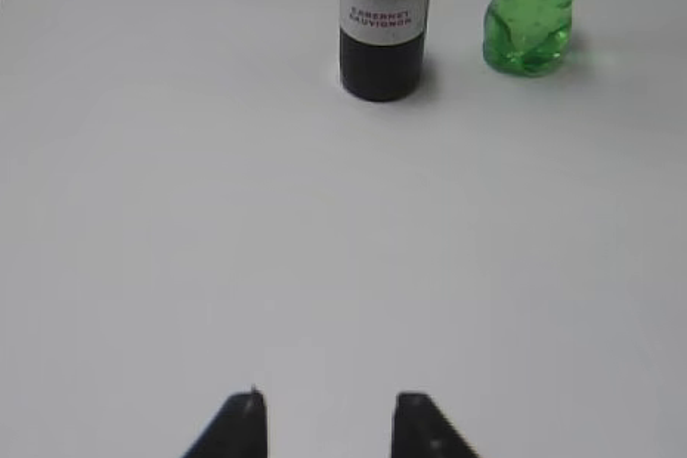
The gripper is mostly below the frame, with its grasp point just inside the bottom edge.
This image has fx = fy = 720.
Is the wine bottle at [384, 3] on the left or right of the gripper as seen in the photo? Right.
Is the wine bottle at [384, 3] still farther away than 10 inches along the line the tool tip is pointing? Yes.
In the camera on the hand, the wine bottle at [384, 3] is how much up or down from the gripper center line? Up 2.3 inches.
